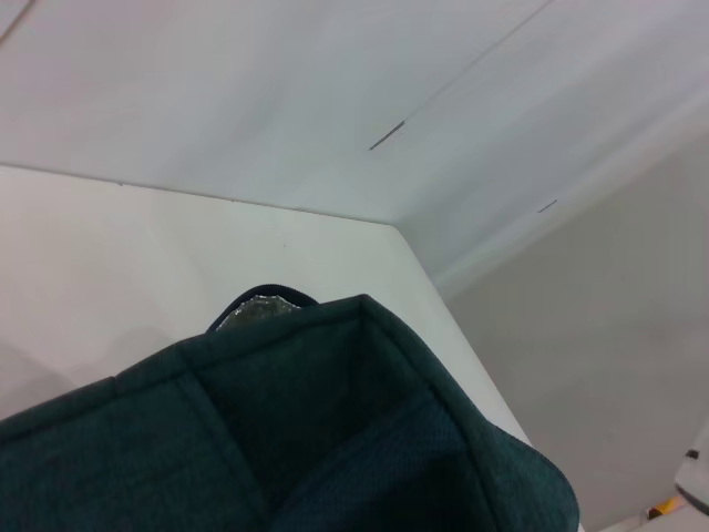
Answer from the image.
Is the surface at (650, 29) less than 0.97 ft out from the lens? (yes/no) no
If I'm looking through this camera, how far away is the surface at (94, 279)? roughly 1.3 ft
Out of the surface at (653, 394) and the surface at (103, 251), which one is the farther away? the surface at (653, 394)
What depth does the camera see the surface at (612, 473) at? roughly 4.6 ft
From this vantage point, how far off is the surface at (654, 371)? roughly 4.5 ft
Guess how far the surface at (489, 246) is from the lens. roughly 4.3 ft
